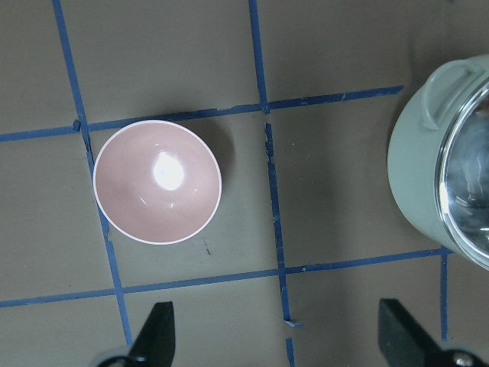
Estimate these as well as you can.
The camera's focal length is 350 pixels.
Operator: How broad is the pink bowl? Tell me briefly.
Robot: Just about 14.7 cm.
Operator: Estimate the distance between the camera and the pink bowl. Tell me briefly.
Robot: Estimated at 47.3 cm.
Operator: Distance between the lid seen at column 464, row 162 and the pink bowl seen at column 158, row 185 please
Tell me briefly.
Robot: About 39.1 cm, straight-line.
